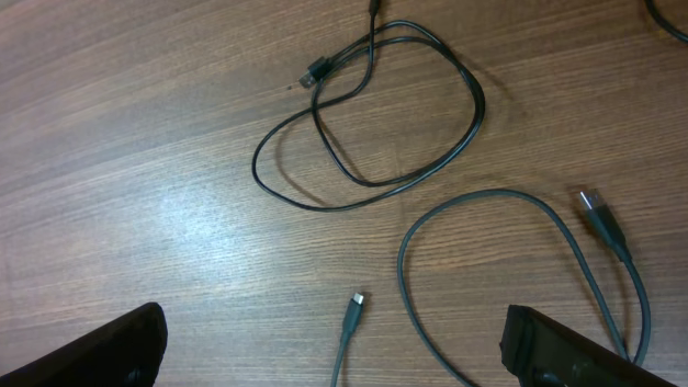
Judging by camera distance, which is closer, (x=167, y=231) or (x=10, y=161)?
(x=167, y=231)

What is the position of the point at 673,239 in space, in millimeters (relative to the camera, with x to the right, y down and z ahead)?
(209, 29, 226)

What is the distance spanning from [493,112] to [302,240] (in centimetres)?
17.8

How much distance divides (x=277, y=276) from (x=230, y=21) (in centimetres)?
24.2

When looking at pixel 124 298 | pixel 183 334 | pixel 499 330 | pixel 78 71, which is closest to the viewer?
pixel 499 330

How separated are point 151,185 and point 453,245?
11.15 inches

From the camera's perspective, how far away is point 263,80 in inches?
12.56

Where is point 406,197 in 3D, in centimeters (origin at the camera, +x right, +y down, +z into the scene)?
(4.8, 0.3, 27.5)

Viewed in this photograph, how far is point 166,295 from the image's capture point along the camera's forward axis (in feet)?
1.075

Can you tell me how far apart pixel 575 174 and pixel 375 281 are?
0.160m

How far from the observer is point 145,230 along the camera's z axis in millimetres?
341

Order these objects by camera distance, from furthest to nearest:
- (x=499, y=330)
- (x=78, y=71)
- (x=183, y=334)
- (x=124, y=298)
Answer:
(x=78, y=71)
(x=124, y=298)
(x=183, y=334)
(x=499, y=330)

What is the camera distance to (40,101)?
0.398m

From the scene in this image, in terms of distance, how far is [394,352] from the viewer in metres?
0.267

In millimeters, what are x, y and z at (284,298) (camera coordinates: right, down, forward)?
(-49, 87, 295)

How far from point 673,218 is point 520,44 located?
153mm

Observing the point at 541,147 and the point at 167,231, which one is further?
the point at 167,231

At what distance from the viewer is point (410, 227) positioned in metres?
0.272

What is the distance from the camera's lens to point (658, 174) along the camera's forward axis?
0.232 metres

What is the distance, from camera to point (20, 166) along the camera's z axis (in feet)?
1.304

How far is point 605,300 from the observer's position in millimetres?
233

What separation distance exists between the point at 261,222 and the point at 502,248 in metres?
0.191
